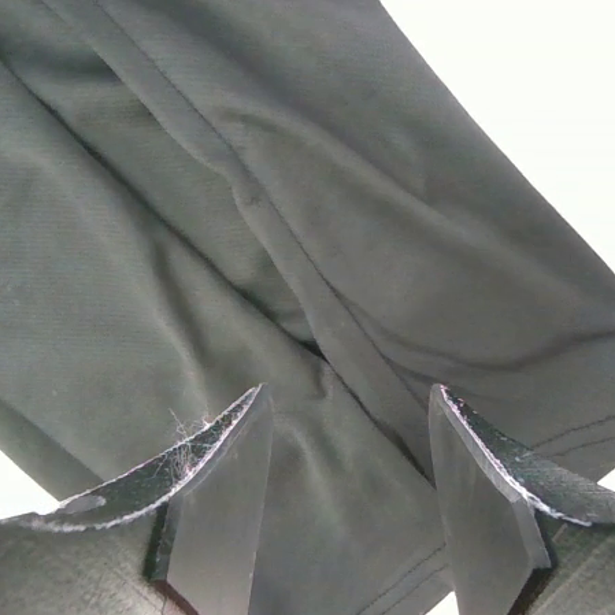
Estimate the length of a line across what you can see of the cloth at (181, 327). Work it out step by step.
Actual size ≈ 22.2 cm
Edges: (21, 466), (451, 94)
Size in the image = √((451 - 21)² + (466 - 94)²) = 569 px
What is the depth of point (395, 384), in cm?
20.6
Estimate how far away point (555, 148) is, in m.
0.182
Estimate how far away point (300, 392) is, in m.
0.208
